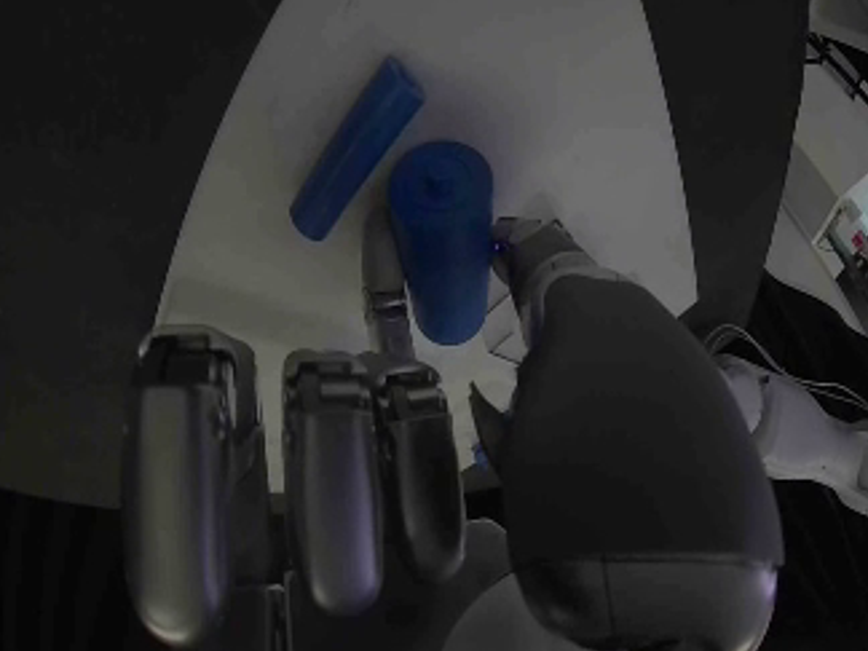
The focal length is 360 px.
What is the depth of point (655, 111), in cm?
13.8
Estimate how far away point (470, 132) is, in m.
0.118
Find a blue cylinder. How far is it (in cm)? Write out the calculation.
Pixel: (389, 100)
Endpoints: (300, 229), (409, 73)
Apparent span = √((409 - 300)² + (229 - 73)²) = 190 px
Actual span ≈ 5.0 cm
Distance from the camera = focal length × actual span / apparent span = 360 × 5.0 / 190 = 9.5 cm
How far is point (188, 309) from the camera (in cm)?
12.3
